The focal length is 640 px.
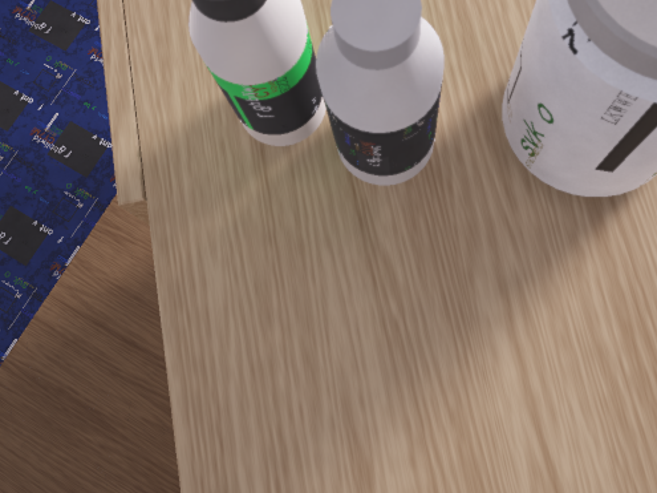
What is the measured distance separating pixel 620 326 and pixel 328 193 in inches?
5.89

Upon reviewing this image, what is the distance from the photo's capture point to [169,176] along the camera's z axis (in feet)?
1.074

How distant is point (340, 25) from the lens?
0.208 m

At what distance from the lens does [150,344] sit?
0.969 m

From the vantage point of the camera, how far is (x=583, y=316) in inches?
11.42

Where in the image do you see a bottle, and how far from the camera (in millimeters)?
[381, 77], 222 millimeters

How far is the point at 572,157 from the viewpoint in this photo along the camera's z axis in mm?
260

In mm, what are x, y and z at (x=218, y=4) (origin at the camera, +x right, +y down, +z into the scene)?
(-37, -82, 217)

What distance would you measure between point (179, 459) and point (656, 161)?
0.241m

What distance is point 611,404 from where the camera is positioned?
11.06 inches

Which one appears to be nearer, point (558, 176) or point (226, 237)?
point (558, 176)

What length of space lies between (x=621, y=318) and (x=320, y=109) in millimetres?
172

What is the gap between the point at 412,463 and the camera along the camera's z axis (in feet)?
0.937

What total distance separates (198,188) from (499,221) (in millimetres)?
149

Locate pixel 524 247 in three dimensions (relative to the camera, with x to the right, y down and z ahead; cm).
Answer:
(9.3, 0.1, 30.0)

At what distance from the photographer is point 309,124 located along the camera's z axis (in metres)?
0.313
